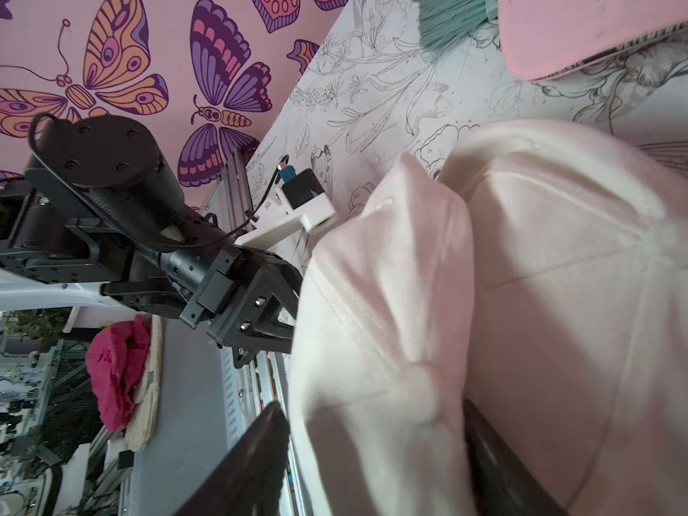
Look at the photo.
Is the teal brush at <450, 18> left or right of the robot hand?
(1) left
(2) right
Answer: (2) right
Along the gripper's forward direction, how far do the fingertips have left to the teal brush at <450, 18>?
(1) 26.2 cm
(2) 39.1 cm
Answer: (1) 26.2 cm
